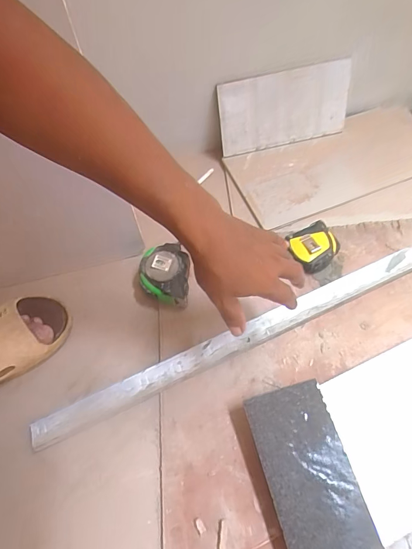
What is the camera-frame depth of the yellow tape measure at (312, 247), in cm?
55.2
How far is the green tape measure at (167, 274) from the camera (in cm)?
54.3
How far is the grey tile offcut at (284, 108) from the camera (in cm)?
63.7
